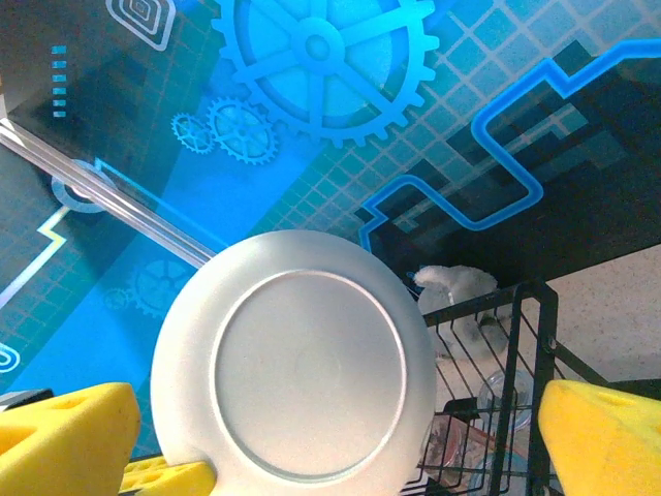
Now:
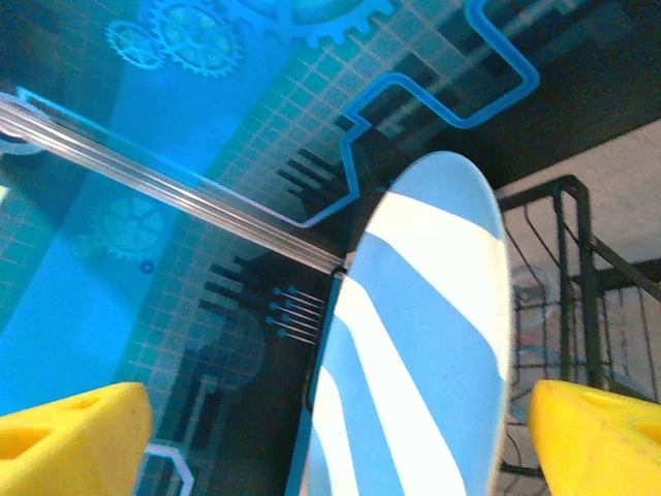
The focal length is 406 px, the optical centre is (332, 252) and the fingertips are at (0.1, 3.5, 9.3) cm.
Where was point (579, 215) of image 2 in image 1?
[542, 317]
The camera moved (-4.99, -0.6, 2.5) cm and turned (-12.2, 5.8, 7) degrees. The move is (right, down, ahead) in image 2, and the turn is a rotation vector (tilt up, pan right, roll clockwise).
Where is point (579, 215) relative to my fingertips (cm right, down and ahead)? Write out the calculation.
Match in image 1: (542, 317)
Lens distortion: small
Without the rotation = (542, 317) rotated by (12.2, -5.8, -7) degrees = (492, 207)
Parallax in x = 492 - 579 = -87 px
Pixels from centre = 492 - 332 = 160 px
Depth = (focal length * move right - pixels from centre * move ahead) / parallax = (406 * (-4.99) - 160 * 2.5) / (-87) = (-2025.94 - 400) / (-87) = -2425.94 / (-87) = 27.9 cm
Right of the camera ~ 17.2 cm
Down from the camera ~ -2.6 cm
Offset = (right, down, depth) - fingertips = (17.2, -2.6, 27.9) - (0.1, 3.5, 9.3) = (17.1, -6.1, 18.6) cm
Between the fingers? no
